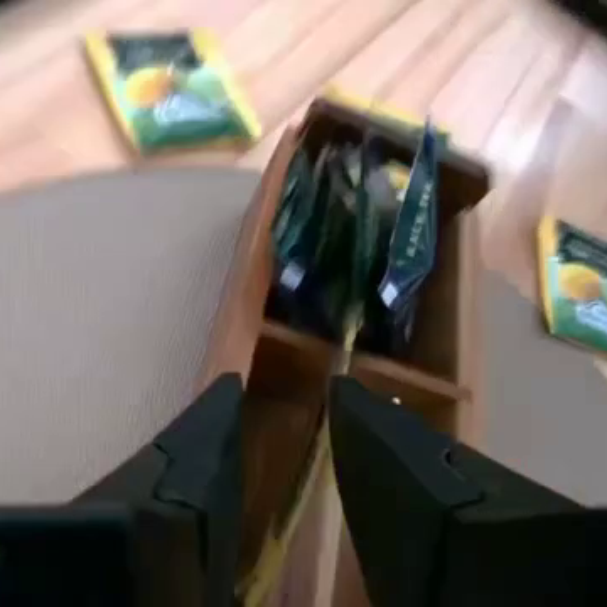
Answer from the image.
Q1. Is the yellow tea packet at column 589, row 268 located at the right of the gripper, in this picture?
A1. Yep

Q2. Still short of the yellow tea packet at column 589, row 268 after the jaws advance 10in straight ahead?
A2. Nope

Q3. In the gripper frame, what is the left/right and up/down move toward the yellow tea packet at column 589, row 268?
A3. Right 6.7in, down 0.8in

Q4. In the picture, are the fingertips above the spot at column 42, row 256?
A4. Nope

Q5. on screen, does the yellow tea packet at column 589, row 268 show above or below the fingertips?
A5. Above

